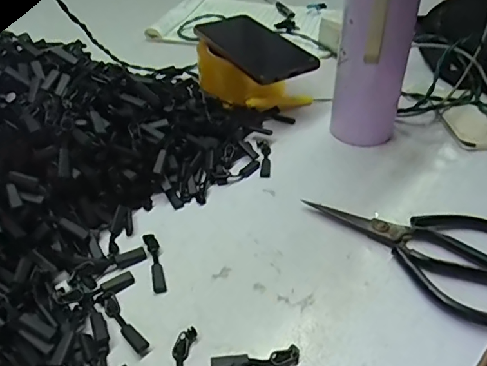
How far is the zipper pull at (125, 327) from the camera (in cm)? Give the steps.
Edges: (103, 294), (145, 354)
Physical size across the line of sight ≈ 4.9 cm
Size in pixels = √((145 - 103)² + (354 - 294)²) = 73 px
Focal length ≈ 460 px
Distance from the camera = focal length · physical size / size in pixels = 460 · 4.9 / 73 = 30.9 cm
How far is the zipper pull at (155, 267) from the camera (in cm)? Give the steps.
Edges: (149, 234), (161, 293)
Physical size across the line of sight ≈ 4.6 cm
Size in pixels = √((161 - 149)² + (293 - 234)²) = 60 px
Distance from the camera = focal length · physical size / size in pixels = 460 · 4.6 / 60 = 35.3 cm
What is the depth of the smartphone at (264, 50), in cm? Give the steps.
Edges: (194, 28), (320, 65)
Physical size across the line of sight ≈ 14.6 cm
Size in pixels = √((320 - 194)² + (65 - 28)²) = 131 px
Distance from the camera = focal length · physical size / size in pixels = 460 · 14.6 / 131 = 51.3 cm
